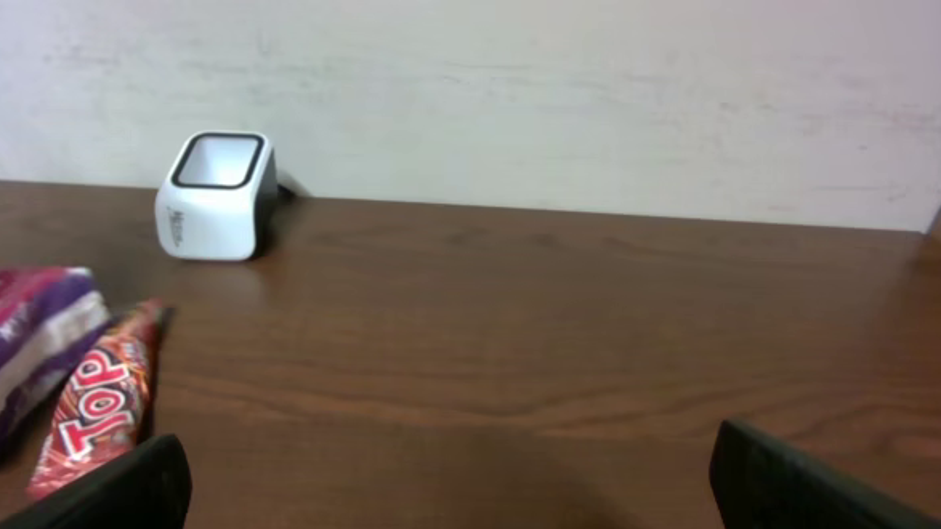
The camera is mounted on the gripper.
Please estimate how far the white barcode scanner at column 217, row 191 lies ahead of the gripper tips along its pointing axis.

37.6 centimetres

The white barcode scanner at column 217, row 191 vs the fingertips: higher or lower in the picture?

higher

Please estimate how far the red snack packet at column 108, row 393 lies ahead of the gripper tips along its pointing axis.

17.7 centimetres

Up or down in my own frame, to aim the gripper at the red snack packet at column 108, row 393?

down

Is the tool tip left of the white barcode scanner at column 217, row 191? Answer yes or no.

no

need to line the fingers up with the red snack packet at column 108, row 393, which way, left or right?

left

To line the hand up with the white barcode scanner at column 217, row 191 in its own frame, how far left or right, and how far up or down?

left: 19.8 centimetres, down: 4.2 centimetres

